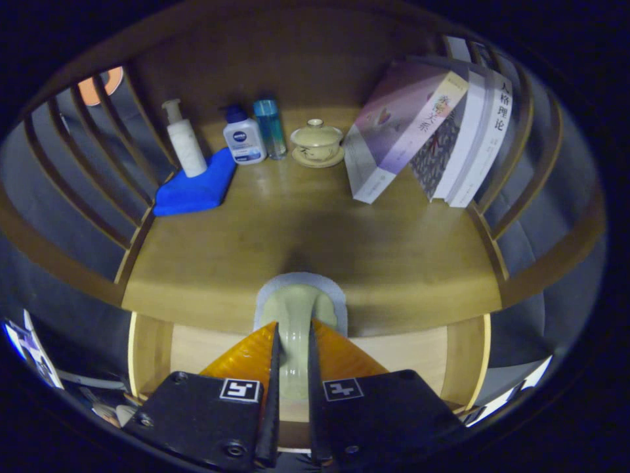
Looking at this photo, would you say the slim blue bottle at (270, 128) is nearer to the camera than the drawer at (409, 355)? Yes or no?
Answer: no
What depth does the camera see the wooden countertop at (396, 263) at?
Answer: 23.1 cm from the camera.
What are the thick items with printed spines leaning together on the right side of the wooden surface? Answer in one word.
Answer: Books
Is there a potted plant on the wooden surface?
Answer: No, there isn't.
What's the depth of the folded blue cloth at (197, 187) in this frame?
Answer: 29.7 cm.
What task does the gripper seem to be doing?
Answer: It seems to be opening or closing a drawer by its pale green handle.
